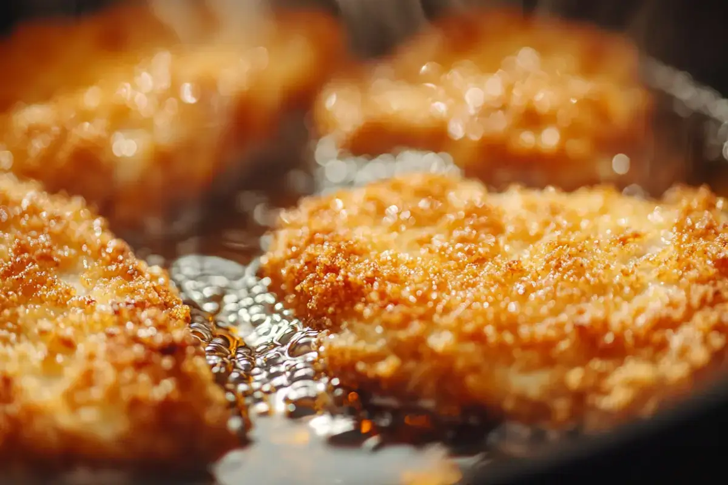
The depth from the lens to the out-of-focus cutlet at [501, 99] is 30.5 centimeters.
